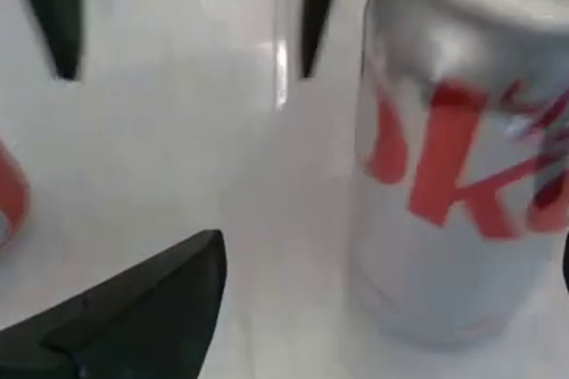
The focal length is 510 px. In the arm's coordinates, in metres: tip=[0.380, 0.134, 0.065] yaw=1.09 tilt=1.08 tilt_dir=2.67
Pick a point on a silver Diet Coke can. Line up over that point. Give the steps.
Silver Diet Coke can: pixel (543, 109)
Going straight down, the gripper lands at: (386, 373)
Gap right in the picture: about 0.025 m
Gap up in the picture: about 0.011 m
Picture right, in the arm's axes = (cos(yaw), sin(yaw)) = (cos(1.09), sin(1.09)) = (0.462, 0.887)
Picture up, in the arm's axes = (-sin(yaw), cos(yaw)) = (-0.887, 0.462)
Move = gap right * picture right + gap up * picture up = 0.025 * (0.462, 0.887) + 0.011 * (-0.887, 0.462) = (0.002, 0.027) m
New position = tip + move = (0.380, 0.134) + (0.002, 0.027) = (0.382, 0.161) m
Distance to move = sqrt(0.002^2 + 0.027^2) = 0.027 m
Lined up to begin with (within 0.02 m)? 0.027 >= 0.02, so no
